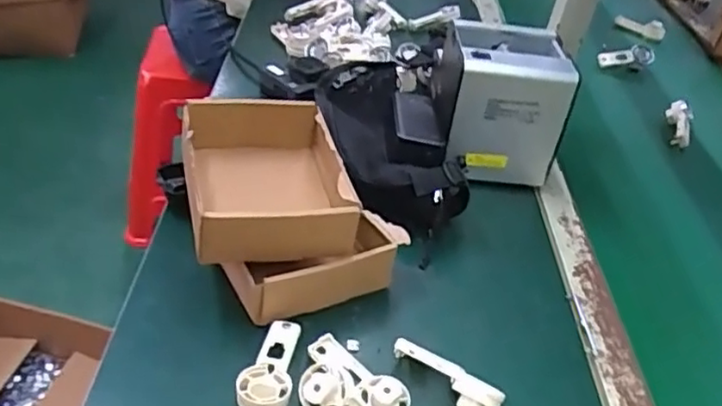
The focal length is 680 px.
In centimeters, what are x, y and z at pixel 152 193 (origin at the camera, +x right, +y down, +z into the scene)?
(-49.1, -2.3, 159.2)

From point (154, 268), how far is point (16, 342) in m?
0.881

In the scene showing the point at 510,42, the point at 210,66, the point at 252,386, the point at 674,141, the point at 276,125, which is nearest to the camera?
the point at 252,386

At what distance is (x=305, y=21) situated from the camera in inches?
39.89

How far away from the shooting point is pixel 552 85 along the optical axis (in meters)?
0.715

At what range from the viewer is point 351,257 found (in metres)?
0.576

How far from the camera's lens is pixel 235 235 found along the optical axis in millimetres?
530

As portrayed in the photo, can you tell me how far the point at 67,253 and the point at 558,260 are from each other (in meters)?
1.298

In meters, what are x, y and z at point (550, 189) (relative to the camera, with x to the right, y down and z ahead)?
(0.221, -0.016, 0.787)

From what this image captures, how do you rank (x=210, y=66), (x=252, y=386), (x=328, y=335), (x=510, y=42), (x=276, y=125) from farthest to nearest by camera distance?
(x=210, y=66), (x=510, y=42), (x=276, y=125), (x=328, y=335), (x=252, y=386)

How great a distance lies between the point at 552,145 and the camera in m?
0.751

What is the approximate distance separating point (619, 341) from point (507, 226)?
0.568 feet

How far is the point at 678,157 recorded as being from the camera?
0.957 m

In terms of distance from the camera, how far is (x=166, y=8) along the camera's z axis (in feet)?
4.494

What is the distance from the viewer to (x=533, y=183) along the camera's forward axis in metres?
0.780

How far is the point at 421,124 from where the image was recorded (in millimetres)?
772

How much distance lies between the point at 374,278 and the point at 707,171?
1.912 feet

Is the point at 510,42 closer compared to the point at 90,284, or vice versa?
the point at 510,42

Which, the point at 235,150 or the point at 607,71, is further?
the point at 607,71

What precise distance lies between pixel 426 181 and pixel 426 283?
0.330ft

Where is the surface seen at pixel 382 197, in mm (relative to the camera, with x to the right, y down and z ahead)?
(21, -6, 686)

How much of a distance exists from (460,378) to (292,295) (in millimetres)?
150

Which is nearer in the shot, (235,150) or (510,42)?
(235,150)
